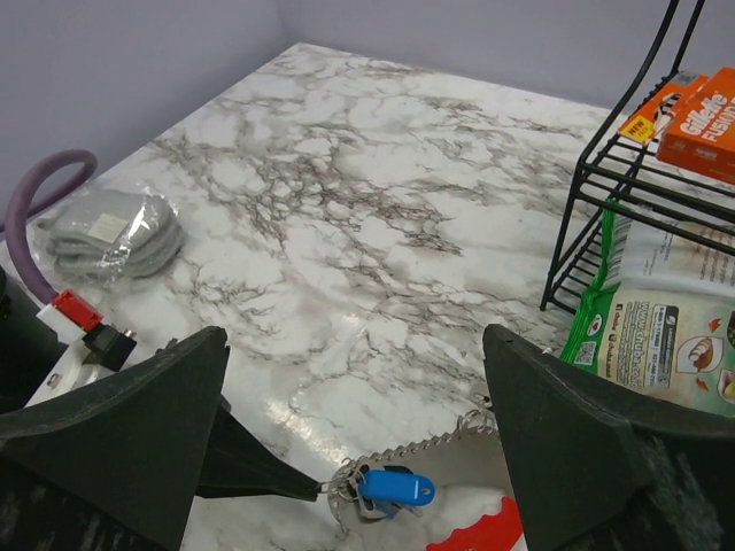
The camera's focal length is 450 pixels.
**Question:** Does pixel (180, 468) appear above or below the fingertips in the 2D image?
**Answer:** below

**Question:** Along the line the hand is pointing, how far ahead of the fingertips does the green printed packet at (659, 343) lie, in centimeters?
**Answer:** about 8.3 centimeters

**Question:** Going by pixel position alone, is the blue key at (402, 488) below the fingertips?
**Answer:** yes

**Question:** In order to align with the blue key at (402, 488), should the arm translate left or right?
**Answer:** right

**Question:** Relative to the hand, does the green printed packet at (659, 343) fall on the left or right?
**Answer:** right

